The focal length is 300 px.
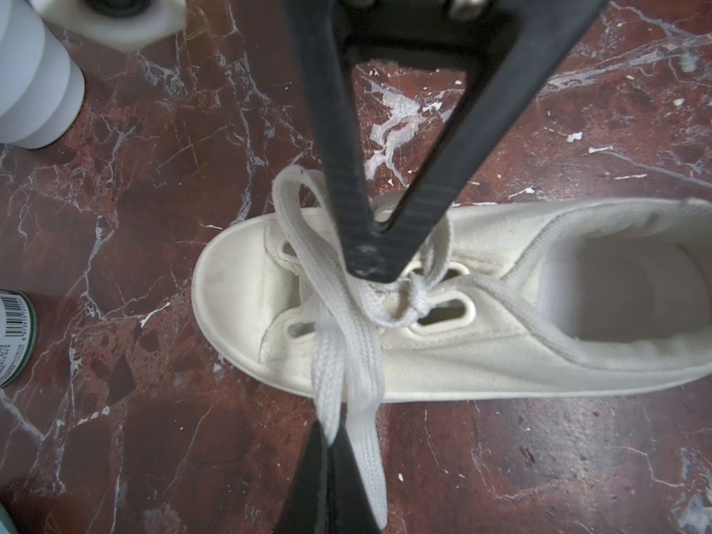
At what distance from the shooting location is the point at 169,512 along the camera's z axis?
17.9 centimetres

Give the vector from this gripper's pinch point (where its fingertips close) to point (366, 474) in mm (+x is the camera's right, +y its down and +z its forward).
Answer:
(14, 47, 58)

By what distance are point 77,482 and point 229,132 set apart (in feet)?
0.844

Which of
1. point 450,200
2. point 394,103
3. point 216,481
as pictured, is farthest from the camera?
point 394,103

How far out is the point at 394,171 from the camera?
0.204 metres

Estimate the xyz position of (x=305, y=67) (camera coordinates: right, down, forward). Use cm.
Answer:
(-1.1, -4.1, 6.5)

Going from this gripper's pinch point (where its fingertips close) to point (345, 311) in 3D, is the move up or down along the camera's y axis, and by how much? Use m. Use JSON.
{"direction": "up", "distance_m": 0.035}

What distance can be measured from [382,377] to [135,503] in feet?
0.639

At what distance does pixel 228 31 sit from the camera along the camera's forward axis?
0.814 ft

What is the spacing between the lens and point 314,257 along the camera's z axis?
0.390 ft

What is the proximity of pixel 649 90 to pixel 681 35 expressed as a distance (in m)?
0.038

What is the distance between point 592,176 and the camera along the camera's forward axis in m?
0.187

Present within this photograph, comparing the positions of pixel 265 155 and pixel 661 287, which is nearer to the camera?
pixel 661 287

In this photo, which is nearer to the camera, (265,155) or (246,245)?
(246,245)

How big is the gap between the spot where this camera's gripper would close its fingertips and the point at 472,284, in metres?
0.066

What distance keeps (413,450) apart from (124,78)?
0.362 meters

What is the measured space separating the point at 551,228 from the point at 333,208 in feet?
0.250

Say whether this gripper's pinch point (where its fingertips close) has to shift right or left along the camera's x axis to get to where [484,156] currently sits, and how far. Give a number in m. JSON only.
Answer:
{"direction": "right", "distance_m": 0.039}

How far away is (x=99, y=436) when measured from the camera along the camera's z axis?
19.4cm

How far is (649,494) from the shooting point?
15.6cm

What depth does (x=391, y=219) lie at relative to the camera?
0.085m

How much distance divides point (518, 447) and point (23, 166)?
440mm

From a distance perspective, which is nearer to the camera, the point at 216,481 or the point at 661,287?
the point at 661,287

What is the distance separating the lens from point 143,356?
20.1cm

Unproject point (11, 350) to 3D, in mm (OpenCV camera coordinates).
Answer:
(-256, 58, 200)

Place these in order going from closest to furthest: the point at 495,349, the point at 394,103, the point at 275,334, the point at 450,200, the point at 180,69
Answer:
the point at 450,200, the point at 495,349, the point at 275,334, the point at 394,103, the point at 180,69

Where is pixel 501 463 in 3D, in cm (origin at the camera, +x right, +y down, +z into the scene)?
(7.5, 9.6, 16.5)
